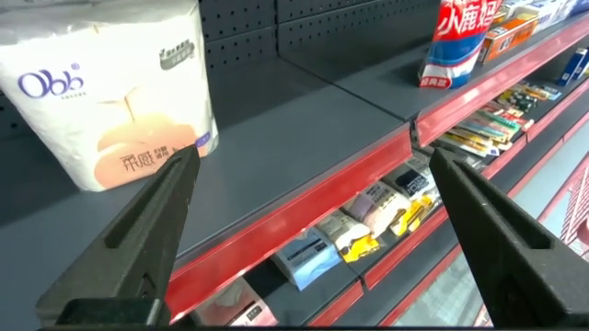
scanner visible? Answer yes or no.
No
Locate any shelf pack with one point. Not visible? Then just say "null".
(111, 83)
